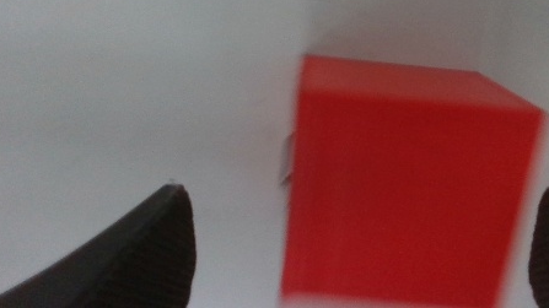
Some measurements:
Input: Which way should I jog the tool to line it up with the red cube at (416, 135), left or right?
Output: Right, no doubt.
